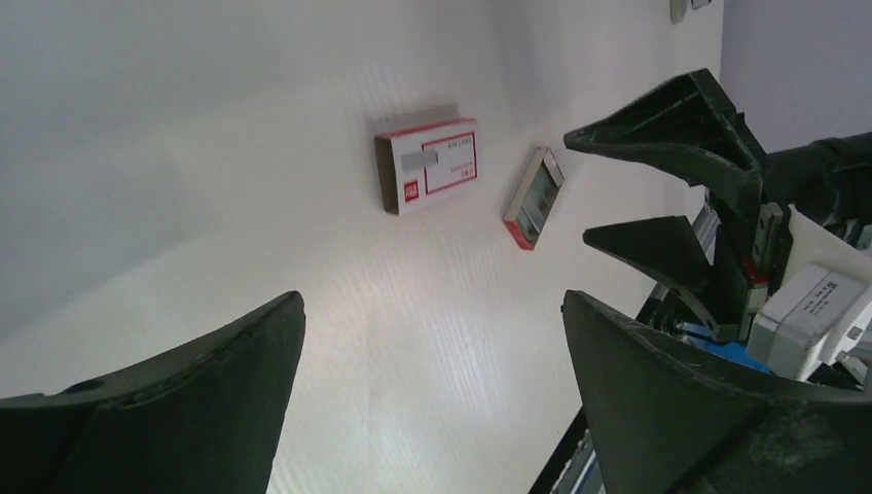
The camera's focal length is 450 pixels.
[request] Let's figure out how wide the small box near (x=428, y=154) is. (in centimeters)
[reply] 3.9
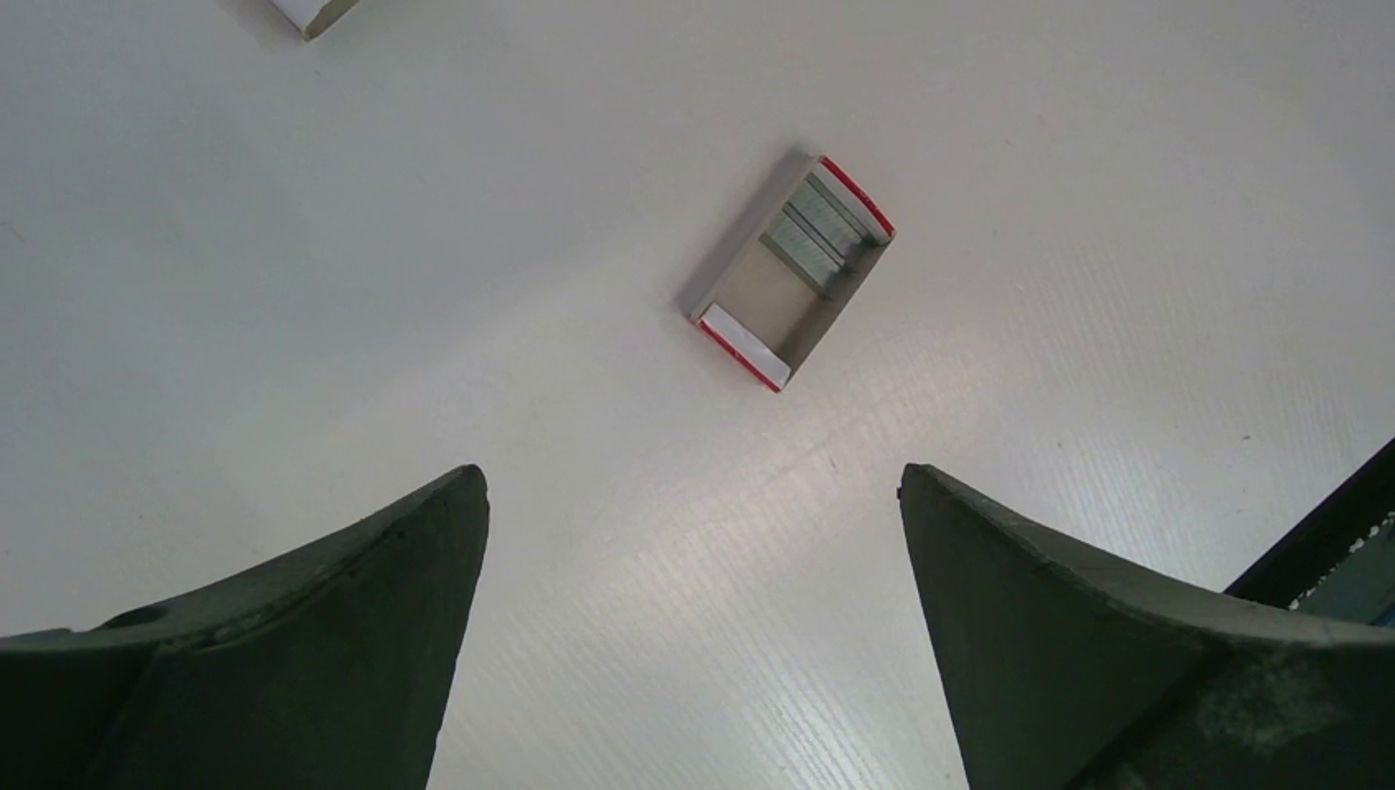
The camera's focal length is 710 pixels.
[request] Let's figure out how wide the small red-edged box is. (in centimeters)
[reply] 3.9
